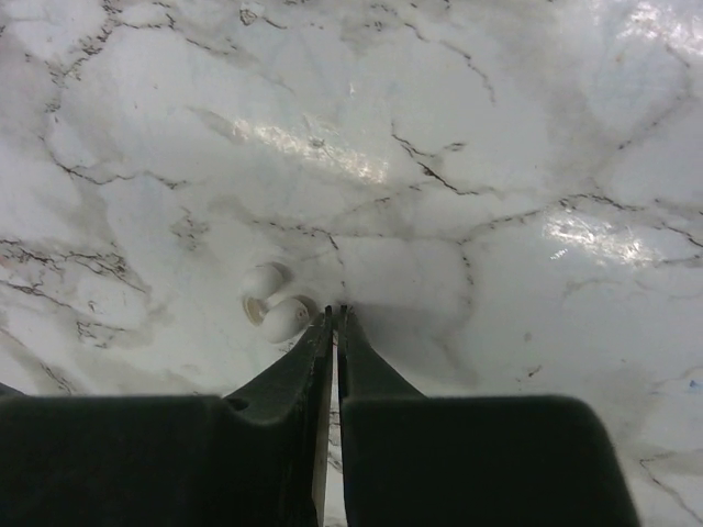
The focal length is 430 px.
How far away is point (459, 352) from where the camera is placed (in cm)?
14.6

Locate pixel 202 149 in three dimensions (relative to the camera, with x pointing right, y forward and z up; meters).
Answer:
(-0.049, 0.138, 0.037)

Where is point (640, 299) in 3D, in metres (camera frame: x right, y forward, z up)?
(0.082, 0.122, -0.010)

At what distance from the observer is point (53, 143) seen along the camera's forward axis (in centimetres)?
15.3

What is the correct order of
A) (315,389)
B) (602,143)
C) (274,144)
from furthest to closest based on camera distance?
(274,144)
(602,143)
(315,389)

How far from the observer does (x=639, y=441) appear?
143 mm

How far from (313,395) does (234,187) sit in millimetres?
85

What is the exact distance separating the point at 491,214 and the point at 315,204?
53 millimetres

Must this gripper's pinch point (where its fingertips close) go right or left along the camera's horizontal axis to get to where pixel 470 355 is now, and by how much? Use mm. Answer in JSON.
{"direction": "right", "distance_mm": 45}

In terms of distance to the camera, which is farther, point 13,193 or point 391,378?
point 13,193

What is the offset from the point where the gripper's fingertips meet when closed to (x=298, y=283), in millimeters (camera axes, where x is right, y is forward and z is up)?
(-14, 2, 13)

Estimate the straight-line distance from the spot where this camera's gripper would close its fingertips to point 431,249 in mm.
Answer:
42

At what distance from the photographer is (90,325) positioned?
19.4cm

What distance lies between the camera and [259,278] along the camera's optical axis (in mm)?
149

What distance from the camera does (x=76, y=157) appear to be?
0.153 m

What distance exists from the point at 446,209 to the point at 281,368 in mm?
65

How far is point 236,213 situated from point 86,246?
0.242 feet

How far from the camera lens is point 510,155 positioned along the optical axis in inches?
4.48

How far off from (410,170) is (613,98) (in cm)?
5.2

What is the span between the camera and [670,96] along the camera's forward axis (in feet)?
0.324

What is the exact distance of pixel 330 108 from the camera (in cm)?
12.1

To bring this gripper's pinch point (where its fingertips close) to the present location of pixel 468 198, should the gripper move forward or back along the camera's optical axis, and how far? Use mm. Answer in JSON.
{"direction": "back", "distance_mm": 27}

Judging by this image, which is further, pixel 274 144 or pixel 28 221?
pixel 28 221

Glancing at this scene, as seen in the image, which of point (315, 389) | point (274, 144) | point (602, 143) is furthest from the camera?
point (274, 144)

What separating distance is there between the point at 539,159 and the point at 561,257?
1.15 inches

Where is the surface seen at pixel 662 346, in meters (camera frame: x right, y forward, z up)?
(0.091, 0.126, -0.024)

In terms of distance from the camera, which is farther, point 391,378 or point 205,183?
point 205,183
